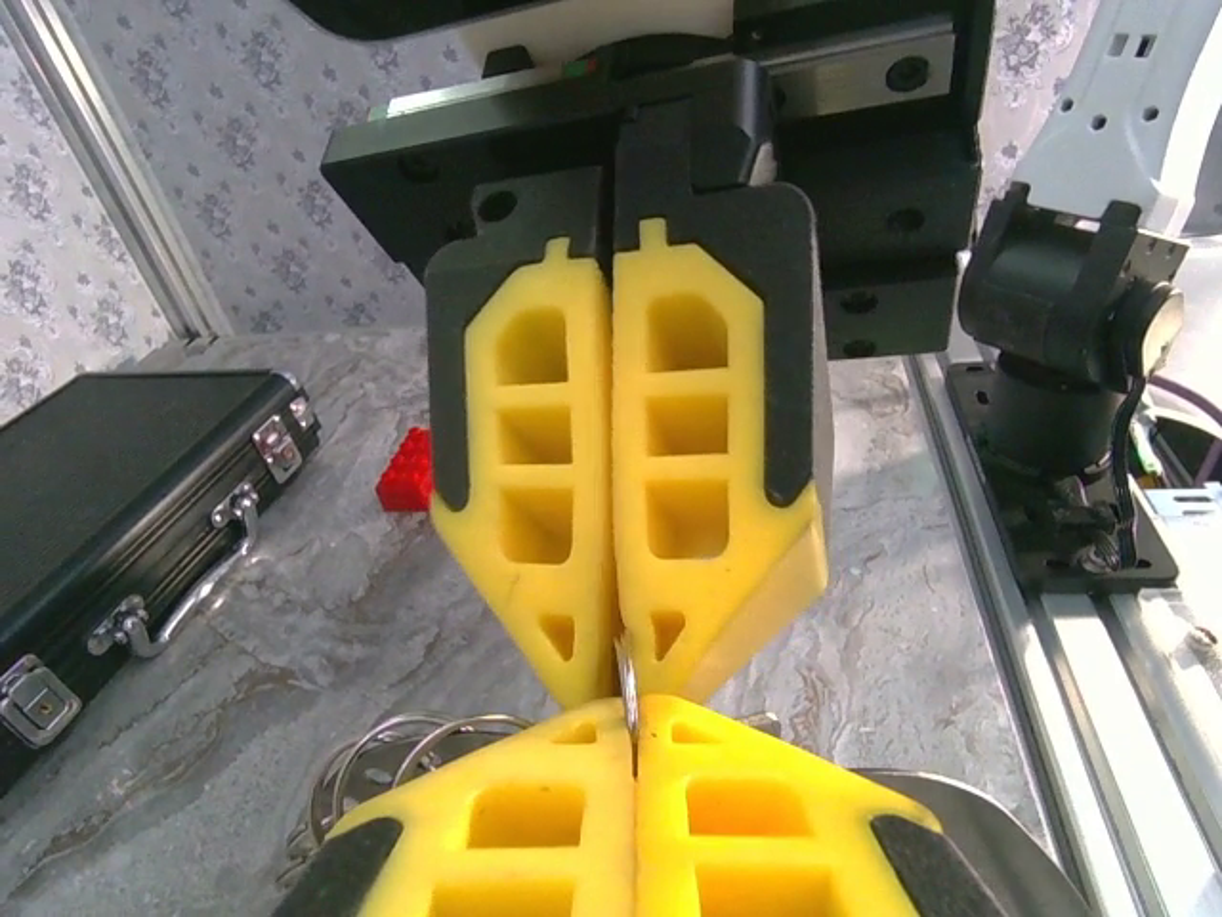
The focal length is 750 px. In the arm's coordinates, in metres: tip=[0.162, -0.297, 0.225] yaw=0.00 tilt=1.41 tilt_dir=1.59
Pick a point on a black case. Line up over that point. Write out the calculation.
Black case: pixel (142, 478)
Going straight down, the gripper lands: below the picture
Gap right in the picture ≈ -0.303 m
Gap up in the picture ≈ 0.285 m
Picture right, in the arm's axes = (cos(yaw), sin(yaw)) = (cos(0.00), sin(0.00)) = (1.000, 0.000)
Picture up, in the arm's axes = (-sin(yaw), cos(yaw)) = (0.000, 1.000)
Move = gap right × picture right + gap up × picture up = -0.303 × (1.000, 0.000) + 0.285 × (0.000, 1.000) = (-0.303, 0.285) m
Goal = tip + move = (0.162, -0.297) + (-0.303, 0.285) = (-0.141, -0.012) m
Length of the move = √((-0.303)² + 0.285²) = 0.416 m
Lined up already (within 0.02 m)? 0.416 ≥ 0.02, so no
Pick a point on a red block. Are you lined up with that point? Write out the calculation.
Red block: pixel (405, 488)
Going straight down, the gripper lands: below the picture
Gap right in the picture ≈ -0.170 m
Gap up in the picture ≈ 0.318 m
Picture right, in the arm's axes = (cos(yaw), sin(yaw)) = (cos(0.00), sin(0.00)) = (1.000, 0.000)
Picture up, in the arm's axes = (-sin(yaw), cos(yaw)) = (0.000, 1.000)
Move = gap right × picture right + gap up × picture up = -0.170 × (1.000, 0.000) + 0.318 × (0.000, 1.000) = (-0.170, 0.318) m
Goal = tip + move = (0.162, -0.297) + (-0.170, 0.318) = (-0.008, 0.021) m
Length of the move = √((-0.170)² + 0.318²) = 0.361 m
Lined up (within 0.02 m)? 0.361 ≥ 0.02, so no
